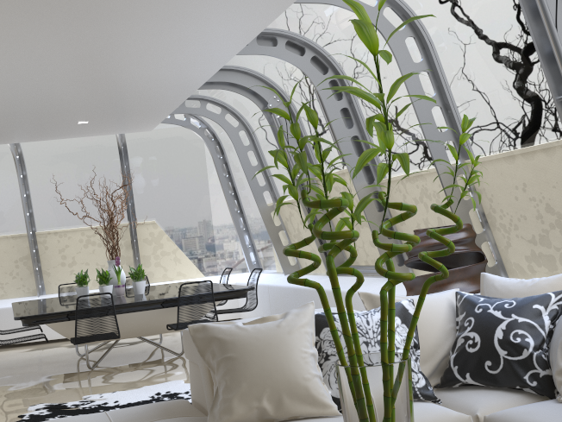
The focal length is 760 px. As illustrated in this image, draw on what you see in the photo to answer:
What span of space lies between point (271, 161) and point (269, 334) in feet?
22.9

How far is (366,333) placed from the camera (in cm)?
351

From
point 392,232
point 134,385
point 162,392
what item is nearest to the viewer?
point 392,232

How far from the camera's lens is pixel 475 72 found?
19.1 feet

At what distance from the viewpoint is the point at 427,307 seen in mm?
3815

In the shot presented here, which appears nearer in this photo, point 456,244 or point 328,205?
point 328,205

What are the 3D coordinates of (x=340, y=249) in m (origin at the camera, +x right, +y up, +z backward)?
(0.16, -0.10, -1.99)

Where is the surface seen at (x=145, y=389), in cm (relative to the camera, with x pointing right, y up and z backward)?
(-124, -163, -695)

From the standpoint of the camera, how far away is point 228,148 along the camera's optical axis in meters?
11.7

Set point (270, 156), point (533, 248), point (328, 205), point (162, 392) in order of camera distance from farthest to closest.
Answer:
point (270, 156) > point (162, 392) > point (533, 248) > point (328, 205)

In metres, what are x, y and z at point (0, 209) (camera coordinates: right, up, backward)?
(-4.33, 0.02, -11.79)

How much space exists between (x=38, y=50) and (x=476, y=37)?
3.32 meters

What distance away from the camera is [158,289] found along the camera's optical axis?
31.8 ft

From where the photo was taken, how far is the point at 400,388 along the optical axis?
6.34 feet

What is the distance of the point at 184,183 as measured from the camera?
39.6 ft

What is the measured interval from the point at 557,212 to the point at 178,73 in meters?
3.68

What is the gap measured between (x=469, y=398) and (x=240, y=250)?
30.1 ft

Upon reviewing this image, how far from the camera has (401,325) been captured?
3.60 metres

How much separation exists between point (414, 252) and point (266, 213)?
533 centimetres

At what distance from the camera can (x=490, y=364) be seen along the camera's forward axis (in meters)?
3.46

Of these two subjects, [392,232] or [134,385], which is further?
[134,385]

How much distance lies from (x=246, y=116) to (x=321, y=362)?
7.12 m

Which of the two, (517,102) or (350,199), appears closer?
(350,199)
